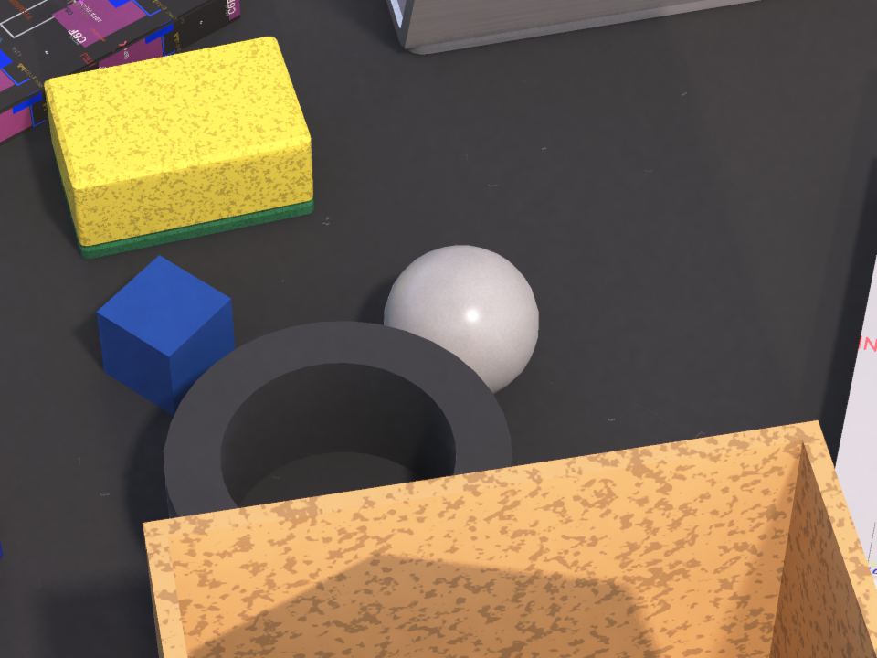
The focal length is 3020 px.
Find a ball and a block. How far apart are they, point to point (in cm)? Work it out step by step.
Ball: at (469, 310), depth ≈ 100.9 cm
Block: at (164, 333), depth ≈ 102.5 cm
Gap in the image plane ≈ 10.3 cm
Depth gap = 102.5 - 100.9 = 1.6 cm
Total distance = √(gap in the image plane² + depth gap²) = √(10.3² + 1.6²) = 10.4 cm
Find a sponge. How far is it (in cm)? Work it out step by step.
Location: (180, 146)
Edges: (58, 170), (304, 121)
Apparent size = √((304 - 58)² + (170 - 121)²) = 251 px
Physical size ≈ 9.0 cm
Depth = focal length × physical size / apparent size = 3020 × 9.0 / 251 = 108.3 cm
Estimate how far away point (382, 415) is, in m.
1.01
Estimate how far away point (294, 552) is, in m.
0.88
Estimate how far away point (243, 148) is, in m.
1.07
